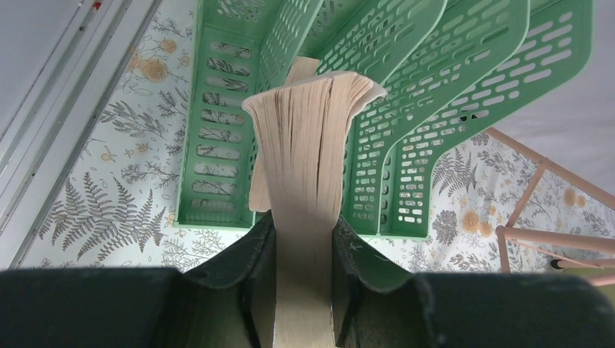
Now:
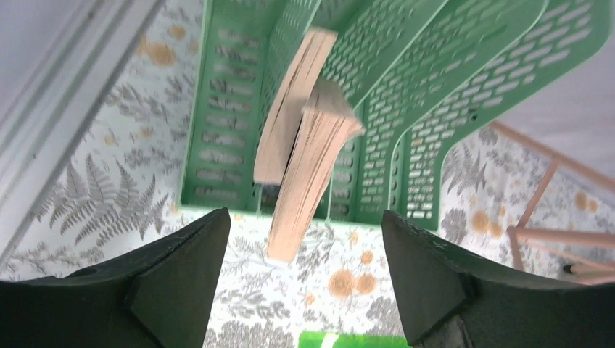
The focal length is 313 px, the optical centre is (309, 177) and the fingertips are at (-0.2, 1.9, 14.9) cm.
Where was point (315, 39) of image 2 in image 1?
[303, 67]
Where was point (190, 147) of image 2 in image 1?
[185, 161]
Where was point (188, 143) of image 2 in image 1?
[184, 157]
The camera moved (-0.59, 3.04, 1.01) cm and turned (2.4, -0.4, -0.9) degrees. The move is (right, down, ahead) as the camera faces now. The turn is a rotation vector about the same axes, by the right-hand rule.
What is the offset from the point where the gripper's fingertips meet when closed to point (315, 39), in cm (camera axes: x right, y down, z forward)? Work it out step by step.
In image 1: (303, 67)
Lens distortion: small
Without the rotation = (303, 67) rotated by (-2.4, 0.4, 0.9) degrees = (307, 81)
Shift in y = 81 - 39 = 42 px
Pixels from centre = 81 - 177 = -96 px
Depth = (focal length * move down - pixels from centre * move ahead) / shift = (313 * 3.04 - (-96) * 1.01) / 42 = (951.52 - (-96.96)) / 42 = 1048.48 / 42 = 25.0 cm
Right of the camera = (x - centre x) * depth / focal length = (315 - 309) * 25.0 / 313 = 0.5 cm
Down from the camera = (y - centre y) * depth / focal length = (39 - 177) * 25.0 / 313 = -11.0 cm
Offset = (right, down, depth) - fingertips = (0.5, -11.0, 25.0) - (-0.2, 1.9, 14.9) = (0.7, -12.9, 10.1) cm
If I closed now, would that point be between the fingertips? no
